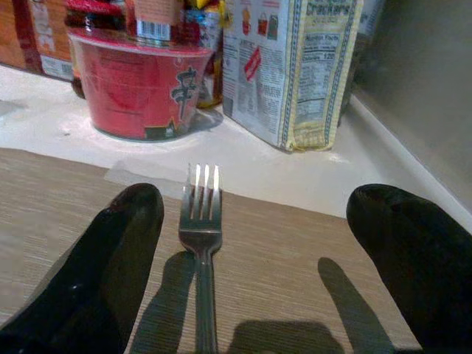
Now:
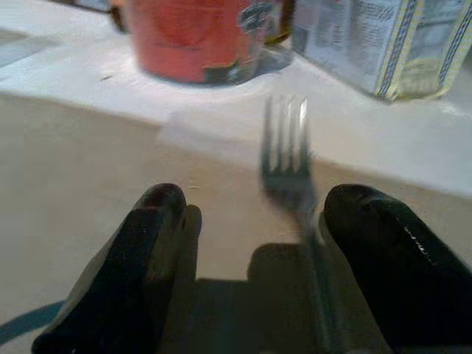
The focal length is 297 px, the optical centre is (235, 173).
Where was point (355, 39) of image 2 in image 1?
[262, 108]
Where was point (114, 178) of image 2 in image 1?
[69, 205]
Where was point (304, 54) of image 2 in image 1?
[231, 116]
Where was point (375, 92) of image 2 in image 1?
[278, 145]
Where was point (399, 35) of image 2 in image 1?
[286, 107]
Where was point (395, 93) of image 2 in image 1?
[291, 146]
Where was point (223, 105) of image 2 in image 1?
[159, 155]
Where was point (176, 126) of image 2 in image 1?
[120, 170]
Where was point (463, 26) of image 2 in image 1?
[331, 102]
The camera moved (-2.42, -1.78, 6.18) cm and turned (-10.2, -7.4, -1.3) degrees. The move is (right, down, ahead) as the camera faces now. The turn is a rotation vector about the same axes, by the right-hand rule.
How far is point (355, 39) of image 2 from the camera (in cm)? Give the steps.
Match in image 1: (262, 108)
Lens distortion: small
With the camera's turn undone = (262, 108) rotated by (10.2, 7.4, 1.3) degrees = (306, 49)
Parallax in x = 306 − 355 = -49 px
Pixels from centre = 306 − 235 = 71 px
Depth = (focal length × move right − pixels from centre × move ahead) / parallax = (297 × (-2.42) − 71 × 6.18) / (-49) = (-718.74 − 438.78) / (-49) = -1157.52 / (-49) = 23.6 cm
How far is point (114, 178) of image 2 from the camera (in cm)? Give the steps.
Match in image 1: (69, 205)
Lens distortion: small
With the camera's turn undone = (69, 205) rotated by (10.2, 7.4, 1.3) degrees = (116, 148)
Parallax in y = 148 − 178 = -30 px
Pixels from centre = 148 − 173 = -25 px
Depth = (focal length × move down − pixels from centre × move ahead) / parallax = (297 × (-1.78) − (-25) × 6.18) / (-30) = (-528.66 − (-154.5)) / (-30) = -374.16 / (-30) = 12.5 cm
